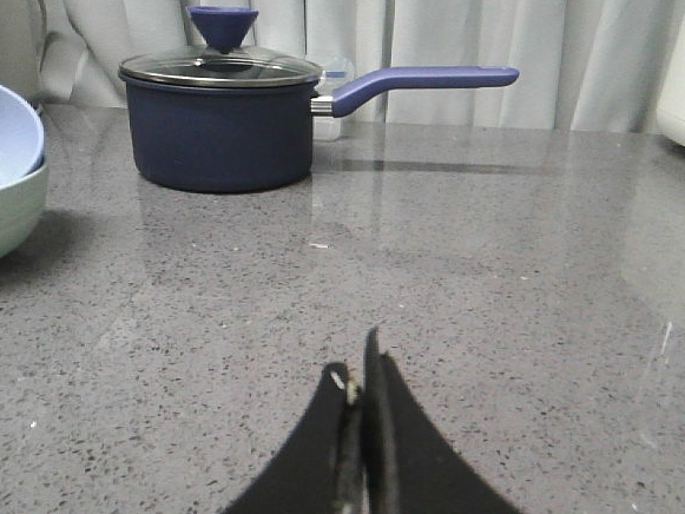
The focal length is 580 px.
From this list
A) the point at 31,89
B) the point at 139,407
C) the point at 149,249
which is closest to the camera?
the point at 139,407

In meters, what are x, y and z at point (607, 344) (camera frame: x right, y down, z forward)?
(0.129, 0.043, 0.281)

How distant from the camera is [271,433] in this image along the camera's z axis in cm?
22.3

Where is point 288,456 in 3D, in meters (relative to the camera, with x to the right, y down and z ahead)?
(-0.007, 0.028, 0.081)

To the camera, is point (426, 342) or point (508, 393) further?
point (426, 342)

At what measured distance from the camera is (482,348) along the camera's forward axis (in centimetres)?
27.7

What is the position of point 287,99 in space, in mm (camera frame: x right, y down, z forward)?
(-44, -125, 457)

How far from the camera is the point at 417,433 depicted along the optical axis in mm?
85

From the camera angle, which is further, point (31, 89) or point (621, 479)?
point (31, 89)

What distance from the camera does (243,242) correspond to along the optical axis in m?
0.39

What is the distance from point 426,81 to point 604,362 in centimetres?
29.2

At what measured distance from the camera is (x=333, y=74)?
2.024ft

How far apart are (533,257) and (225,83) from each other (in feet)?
0.84

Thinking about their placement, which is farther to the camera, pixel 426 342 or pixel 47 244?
pixel 47 244

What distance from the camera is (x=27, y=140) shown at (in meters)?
0.37

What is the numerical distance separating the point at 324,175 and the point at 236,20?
0.482ft

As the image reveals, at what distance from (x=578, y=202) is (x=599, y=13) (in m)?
0.31

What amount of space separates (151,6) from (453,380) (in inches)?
24.44

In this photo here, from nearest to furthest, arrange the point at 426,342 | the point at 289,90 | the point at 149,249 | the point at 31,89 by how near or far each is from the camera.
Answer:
the point at 426,342 → the point at 149,249 → the point at 289,90 → the point at 31,89

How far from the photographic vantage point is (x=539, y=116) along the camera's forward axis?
2.312 feet

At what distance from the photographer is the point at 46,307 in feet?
1.01

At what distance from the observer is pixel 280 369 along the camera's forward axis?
0.26m

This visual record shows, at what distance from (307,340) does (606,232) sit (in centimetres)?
25.0
